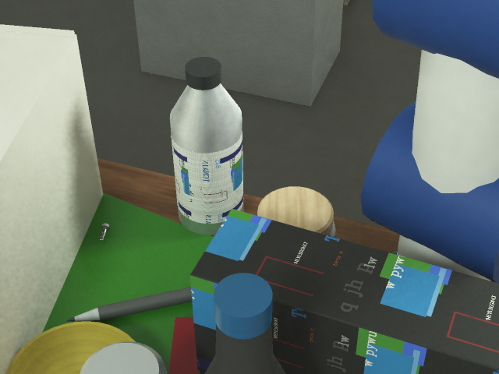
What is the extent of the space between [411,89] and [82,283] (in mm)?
1974

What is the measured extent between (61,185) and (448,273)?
339 millimetres

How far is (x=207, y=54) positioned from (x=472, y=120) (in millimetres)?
2061

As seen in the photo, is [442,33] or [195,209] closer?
[442,33]

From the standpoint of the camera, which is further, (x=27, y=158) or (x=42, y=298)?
(x=42, y=298)

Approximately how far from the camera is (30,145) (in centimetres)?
64.2

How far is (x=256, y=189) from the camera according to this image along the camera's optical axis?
225.0 centimetres

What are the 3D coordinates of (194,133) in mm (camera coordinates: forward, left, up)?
(715, 46, 45)

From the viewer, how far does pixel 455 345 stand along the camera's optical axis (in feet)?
1.629

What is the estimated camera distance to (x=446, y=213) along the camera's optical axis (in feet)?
1.850

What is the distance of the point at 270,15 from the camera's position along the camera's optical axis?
236.2 cm

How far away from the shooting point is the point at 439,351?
0.494 metres

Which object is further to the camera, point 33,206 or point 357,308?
point 33,206

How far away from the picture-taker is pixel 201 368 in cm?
60.4

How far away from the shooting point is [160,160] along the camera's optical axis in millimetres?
2345

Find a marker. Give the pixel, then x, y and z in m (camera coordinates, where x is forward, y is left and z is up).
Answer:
[136, 305], at (0.715, 0.094, -0.100)

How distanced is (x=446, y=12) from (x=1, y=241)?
13.61 inches

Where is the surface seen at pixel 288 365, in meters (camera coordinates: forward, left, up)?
(0.561, -0.025, -0.117)
